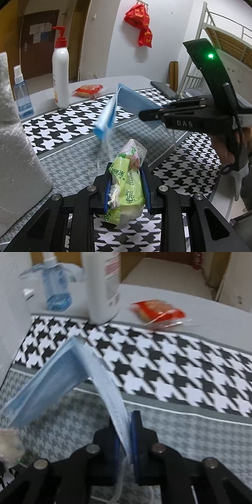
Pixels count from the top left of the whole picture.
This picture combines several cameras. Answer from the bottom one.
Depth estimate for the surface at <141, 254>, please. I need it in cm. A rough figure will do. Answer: Roughly 263 cm from the viewpoint.
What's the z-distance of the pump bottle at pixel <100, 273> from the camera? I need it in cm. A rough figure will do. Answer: Its depth is about 19 cm.
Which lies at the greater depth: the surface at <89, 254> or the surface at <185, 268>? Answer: The surface at <185, 268>, I'd say.
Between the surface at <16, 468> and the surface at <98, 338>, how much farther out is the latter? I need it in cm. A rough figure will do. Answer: The surface at <98, 338> is 11 cm farther back.
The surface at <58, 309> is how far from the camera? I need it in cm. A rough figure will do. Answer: Maybe 29 cm.
